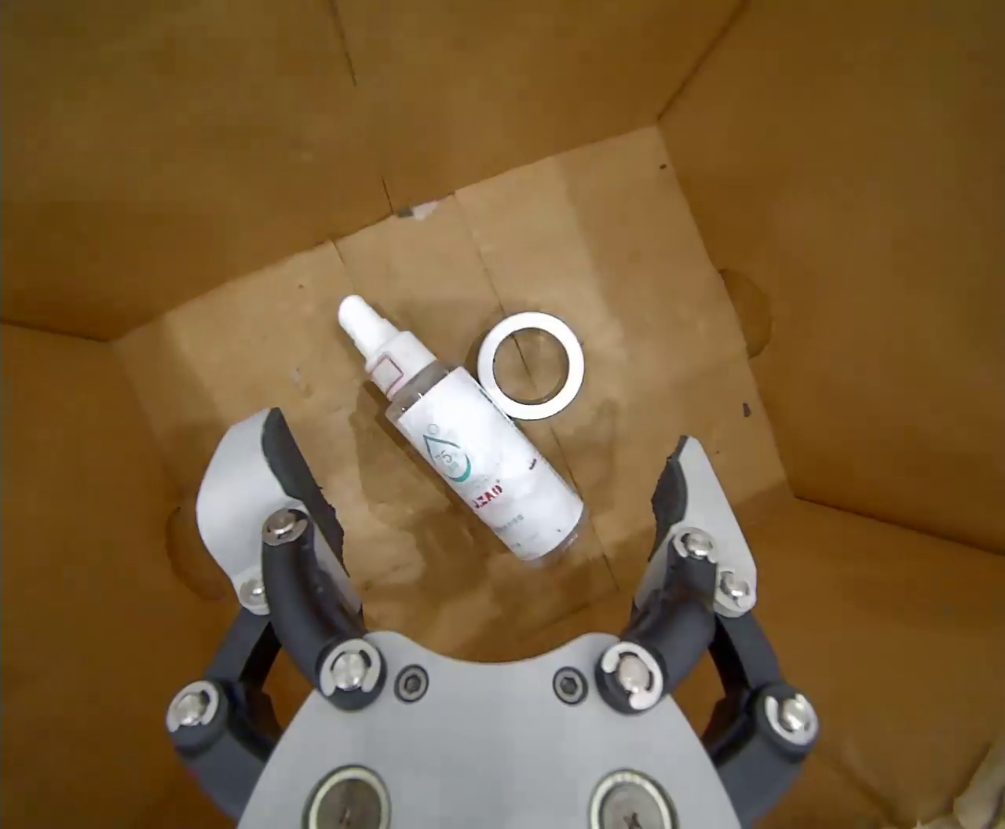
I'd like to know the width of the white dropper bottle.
1.5 inches or so.
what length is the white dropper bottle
I'd put the white dropper bottle at 5.5 inches.
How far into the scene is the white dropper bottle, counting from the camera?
Looks like 5.9 inches.
